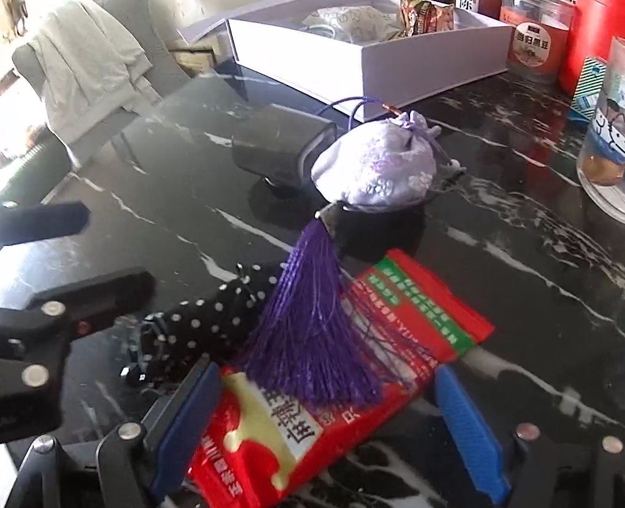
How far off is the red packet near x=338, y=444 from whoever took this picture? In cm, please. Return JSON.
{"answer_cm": 10.5}

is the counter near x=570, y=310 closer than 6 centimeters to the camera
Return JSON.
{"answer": false}

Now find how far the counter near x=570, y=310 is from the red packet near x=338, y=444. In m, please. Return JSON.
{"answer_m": 0.132}

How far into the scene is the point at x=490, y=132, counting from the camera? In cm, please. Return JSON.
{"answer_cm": 21.9}

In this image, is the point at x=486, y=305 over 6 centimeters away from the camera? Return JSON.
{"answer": true}

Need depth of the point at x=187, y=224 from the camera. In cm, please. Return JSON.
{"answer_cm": 19.3}

